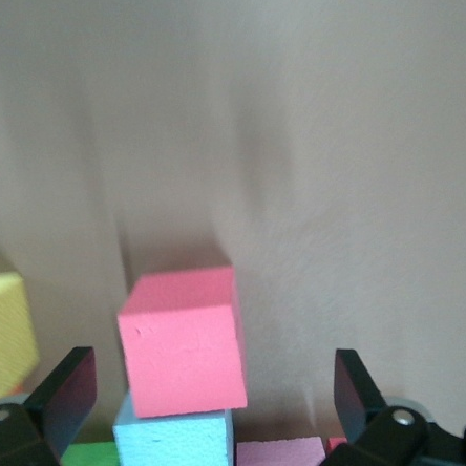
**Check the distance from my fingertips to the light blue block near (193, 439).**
7.9 centimeters

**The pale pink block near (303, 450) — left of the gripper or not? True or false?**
false

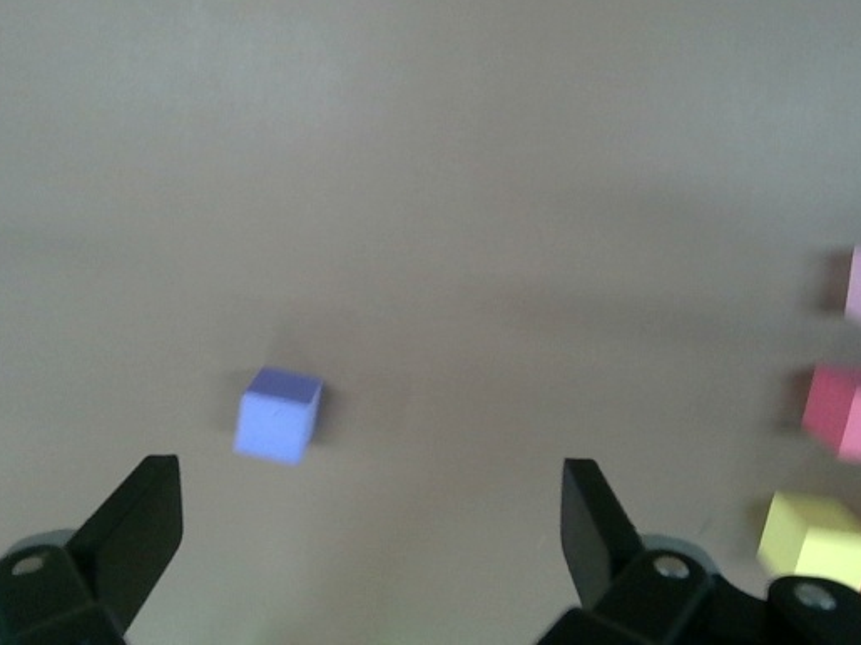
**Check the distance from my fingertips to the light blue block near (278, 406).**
43.6 centimeters

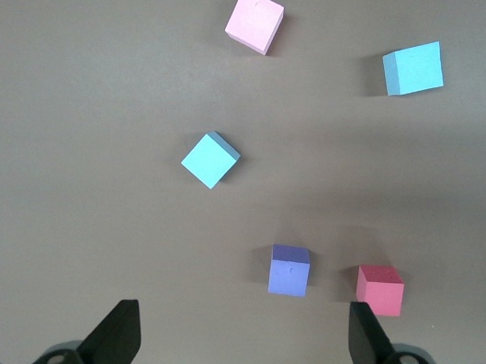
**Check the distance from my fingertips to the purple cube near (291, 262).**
41.0 centimeters

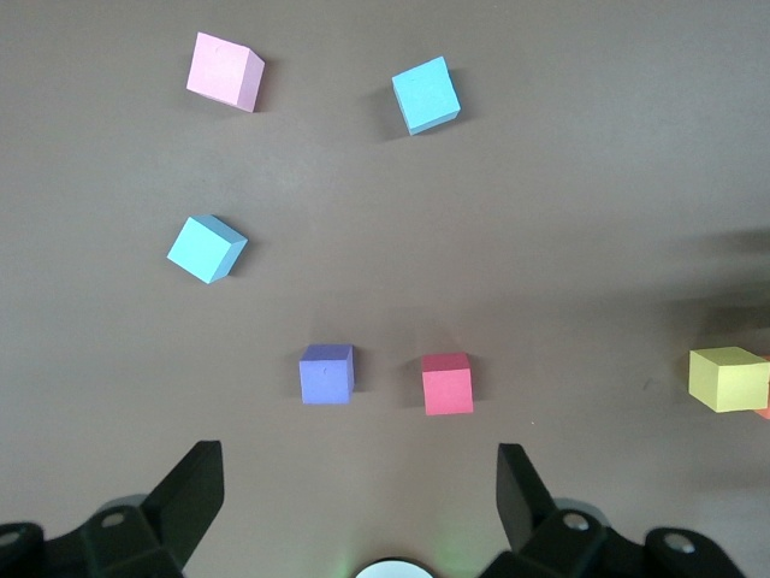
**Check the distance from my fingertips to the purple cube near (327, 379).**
43.7 centimeters

